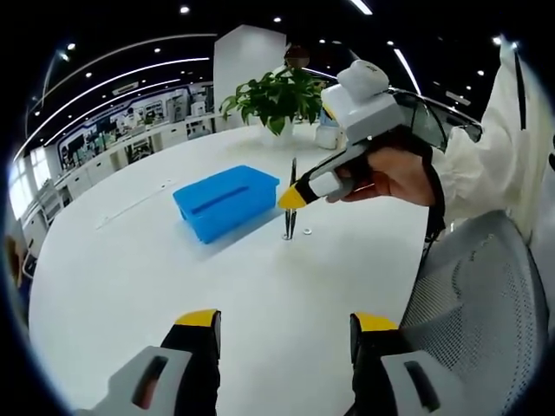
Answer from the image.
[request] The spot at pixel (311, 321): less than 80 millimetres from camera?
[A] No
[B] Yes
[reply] A
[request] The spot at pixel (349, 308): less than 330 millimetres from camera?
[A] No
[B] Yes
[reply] B
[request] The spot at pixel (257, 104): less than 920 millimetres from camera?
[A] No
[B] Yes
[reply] B
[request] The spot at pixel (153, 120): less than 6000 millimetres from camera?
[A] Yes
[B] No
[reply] A
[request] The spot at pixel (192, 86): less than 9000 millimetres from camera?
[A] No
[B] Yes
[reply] B
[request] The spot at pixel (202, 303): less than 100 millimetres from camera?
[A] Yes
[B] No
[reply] B
